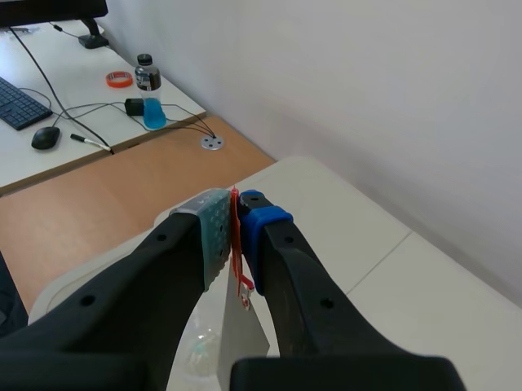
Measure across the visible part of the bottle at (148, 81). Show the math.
Real size ~ 22.6 cm
Edge pixels: (144, 53), (156, 129)
Size in the image = sqrt((156 - 144)**2 + (129 - 53)**2) = 77 px
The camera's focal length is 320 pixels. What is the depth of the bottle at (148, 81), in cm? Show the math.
Distance from the camera = focal length * real size / size in the image = 320 * 22.6 / 77 = 93.9 cm
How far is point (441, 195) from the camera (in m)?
0.635
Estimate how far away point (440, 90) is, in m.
0.544
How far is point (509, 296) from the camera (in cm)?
62.7
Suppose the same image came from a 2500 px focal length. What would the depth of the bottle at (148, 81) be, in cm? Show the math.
Distance from the camera = focal length * real size / size in the image = 2500 * 22.6 / 77 = 733.8 cm
